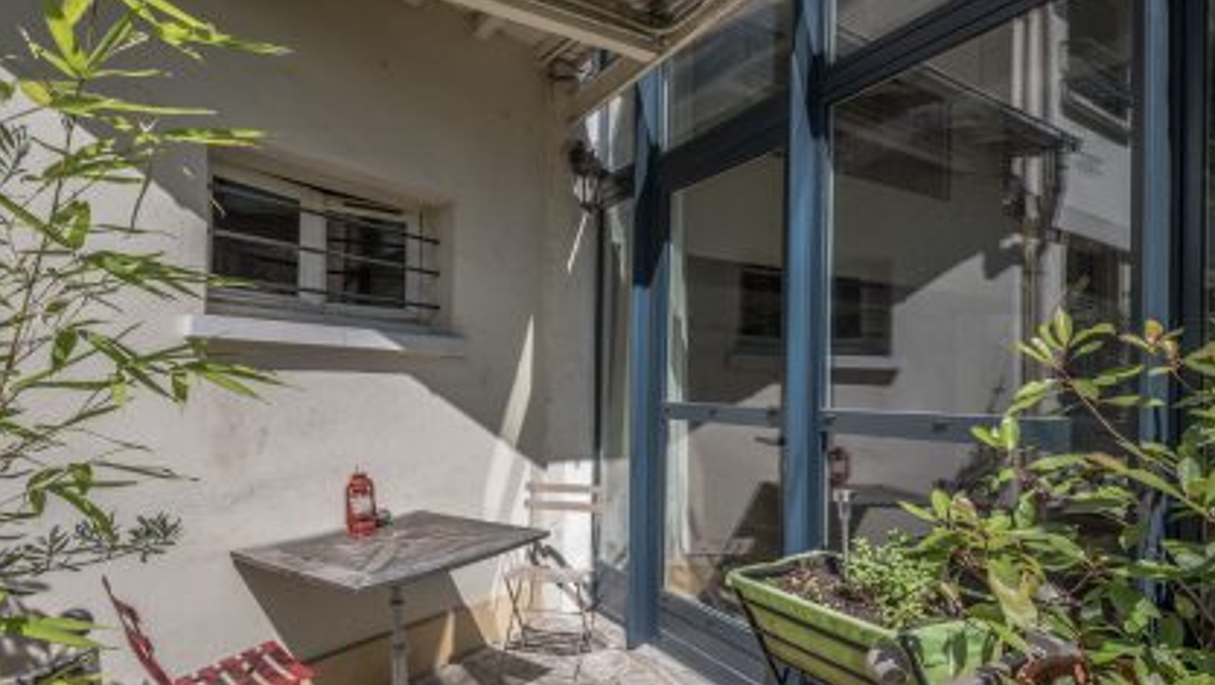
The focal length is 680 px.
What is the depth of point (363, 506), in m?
3.467
